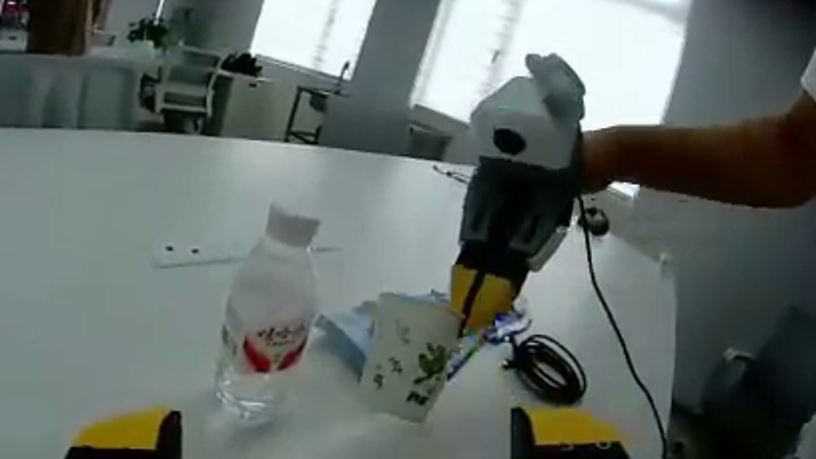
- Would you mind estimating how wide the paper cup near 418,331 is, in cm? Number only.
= 6
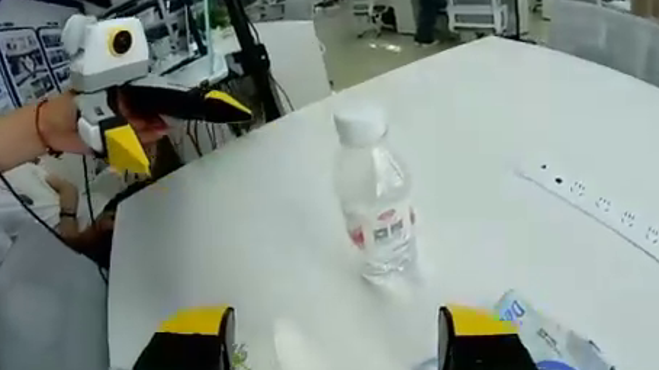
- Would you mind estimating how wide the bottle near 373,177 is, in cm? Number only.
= 5
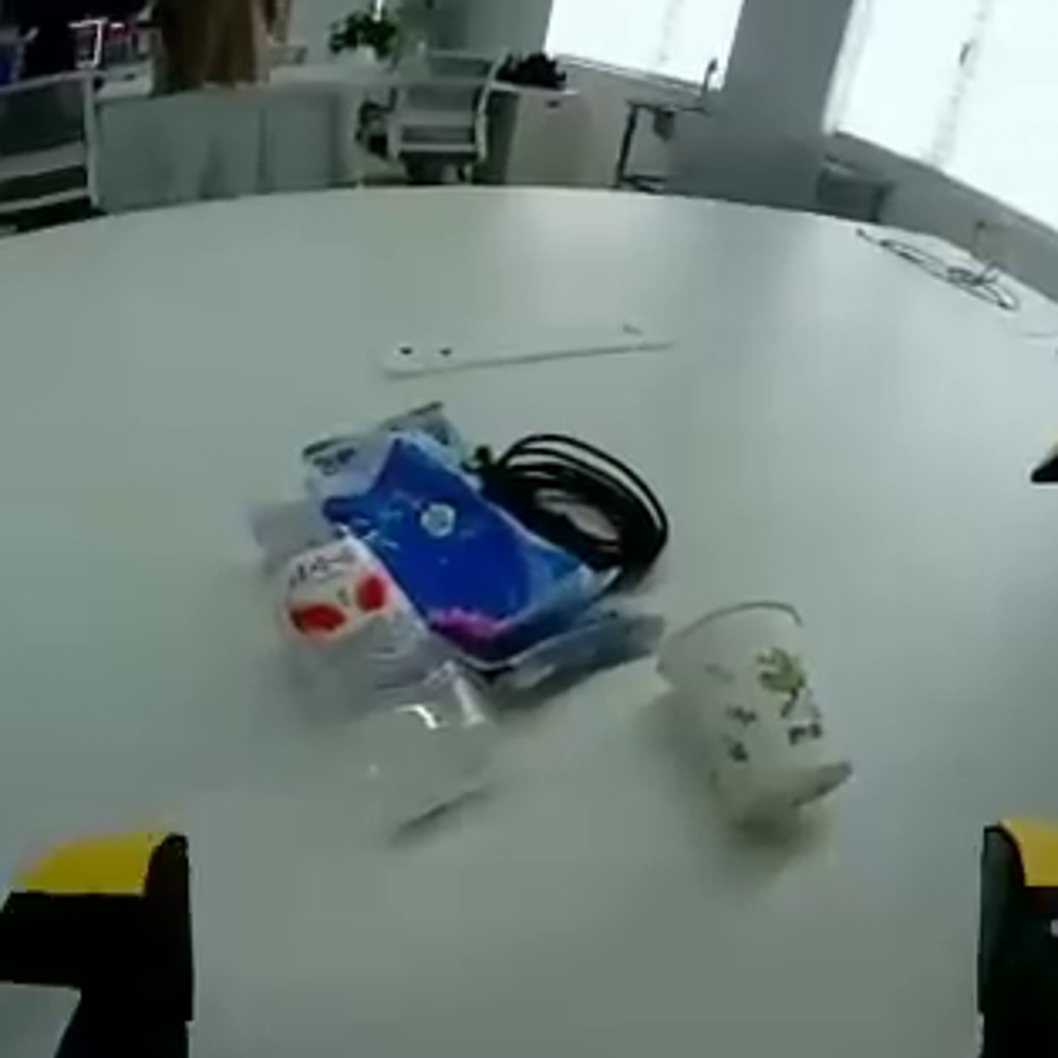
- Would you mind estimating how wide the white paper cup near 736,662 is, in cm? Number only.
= 5
